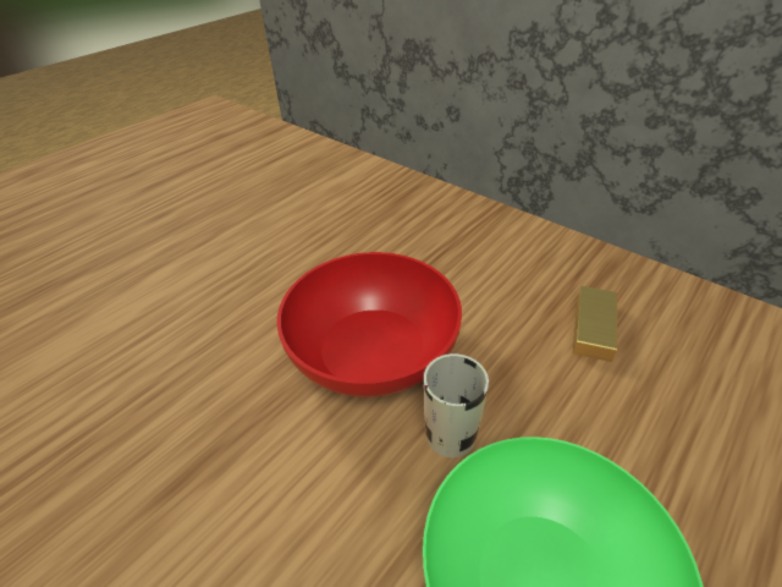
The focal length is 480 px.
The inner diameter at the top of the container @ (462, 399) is 4.0 cm.
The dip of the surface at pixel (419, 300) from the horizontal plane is 49°.
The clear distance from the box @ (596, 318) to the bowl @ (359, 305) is 10.4 cm.
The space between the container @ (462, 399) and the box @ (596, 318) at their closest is 11.8 cm.
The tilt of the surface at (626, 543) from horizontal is 35°.
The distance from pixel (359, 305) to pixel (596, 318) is 21.9 cm.
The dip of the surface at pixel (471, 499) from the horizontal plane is 41°.
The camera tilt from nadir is 47°.
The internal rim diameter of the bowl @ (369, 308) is 14.8 cm.
